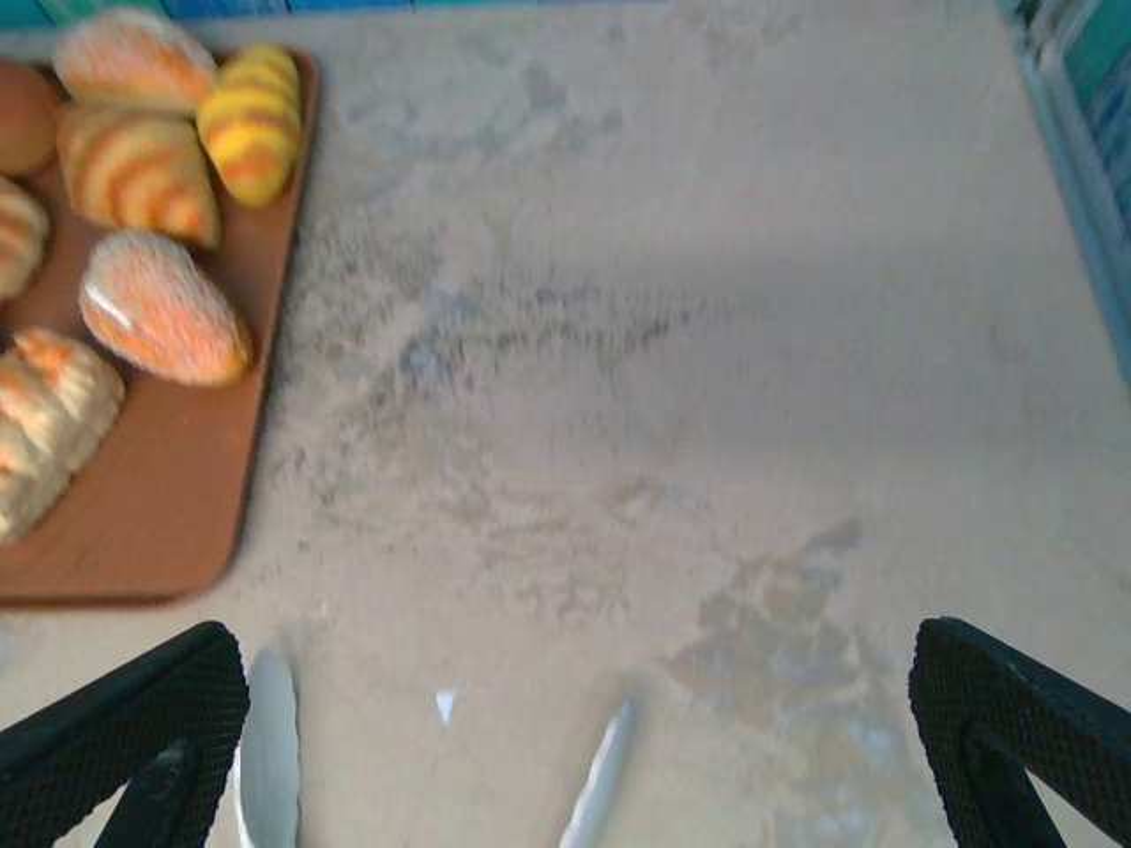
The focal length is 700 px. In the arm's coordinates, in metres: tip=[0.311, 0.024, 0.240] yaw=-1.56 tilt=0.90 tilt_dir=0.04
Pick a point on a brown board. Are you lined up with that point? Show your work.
Brown board: at (144, 529)
Going straight down, the gripper lands at: (603, 705)
Offset right in the image ≈ -0.234 m
Offset up in the image ≈ 0.084 m
Image right, in the arm's axes = (cos(yaw), sin(yaw)) = (cos(-1.56), sin(-1.56)) = (0.011, -1.000)
Image up, in the arm's axes = (-sin(yaw), cos(yaw)) = (1.000, 0.011)
Move = offset right * image right + offset up * image up = -0.234 * (0.011, -1.000) + 0.084 * (1.000, 0.011) = (0.081, 0.235) m
Target = tip + move = (0.311, 0.024) + (0.081, 0.235) = (0.392, 0.259) m
Distance to move = sqrt(0.081^2 + 0.235^2) = 0.249 m
Lined up (within 0.02 m)? 0.249 >= 0.02, so no
